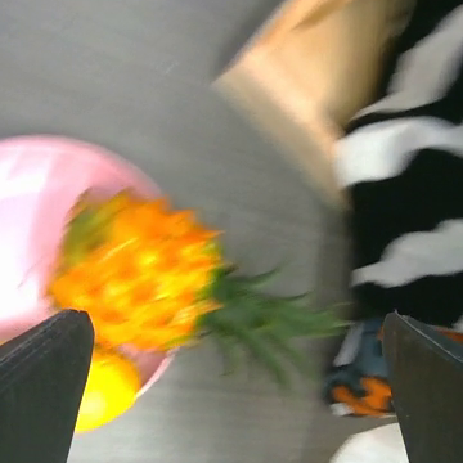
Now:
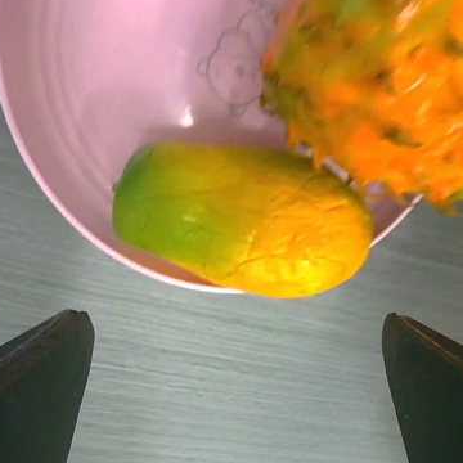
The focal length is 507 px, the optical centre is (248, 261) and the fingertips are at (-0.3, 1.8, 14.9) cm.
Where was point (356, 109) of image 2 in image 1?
[91, 307]
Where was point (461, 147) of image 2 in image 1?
[153, 317]
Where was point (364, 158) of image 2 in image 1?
[108, 332]
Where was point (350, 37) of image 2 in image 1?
[78, 273]
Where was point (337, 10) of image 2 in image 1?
[70, 261]
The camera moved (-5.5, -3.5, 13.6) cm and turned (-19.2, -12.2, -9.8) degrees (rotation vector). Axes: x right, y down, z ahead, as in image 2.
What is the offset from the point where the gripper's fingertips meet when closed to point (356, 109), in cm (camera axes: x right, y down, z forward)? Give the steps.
Same point in image 1: (91, 307)
Lens distortion: small
Without the rotation = (91, 307) rotated by (19.2, 12.2, 9.8) degrees = (210, 118)
Disparity in x = 210 - 356 = -146 px
Pixels from centre = 210 - 248 = -38 px
Depth = (focal length * move right - pixels from centre * move ahead) / disparity = (507 * (-5.5) - (-38) * 13.6) / (-146) = (-2788.5 - (-516.8)) / (-146) = -2271.7 / (-146) = 15.6 cm
Right of the camera = (x - centre x) * depth / focal length = (356 - 248) * 15.6 / 507 = 3.3 cm
Down from the camera = (y - centre y) * depth / focal length = (109 - 261) * 15.6 / 507 = -4.7 cm
Offset = (right, down, depth) - fingertips = (3.3, -4.7, 15.6) - (-0.3, 1.8, 14.9) = (3.6, -6.5, 0.7) cm
Is that point where the fingertips would close? no
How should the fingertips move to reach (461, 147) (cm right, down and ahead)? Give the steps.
Same point in image 1: (153, 317)
Lens distortion: small
Without the rotation = (153, 317) rotated by (19.2, 12.2, 9.8) degrees = (268, 138)
Disparity in x = 268 - 461 = -193 px
Pixels from centre = 268 - 248 = 20 px
Depth = (focal length * move right - pixels from centre * move ahead) / disparity = (507 * (-5.5) - 20 * 13.6) / (-193) = (-2788.5 - 272) / (-193) = -3060.5 / (-193) = 15.9 cm
Right of the camera = (x - centre x) * depth / focal length = (461 - 248) * 15.9 / 507 = 6.7 cm
Down from the camera = (y - centre y) * depth / focal length = (147 - 261) * 15.9 / 507 = -3.6 cm
Offset = (right, down, depth) - fingertips = (6.7, -3.6, 15.9) - (-0.3, 1.8, 14.9) = (7.0, -5.4, 1.0) cm
Is that point where the fingertips would close? no
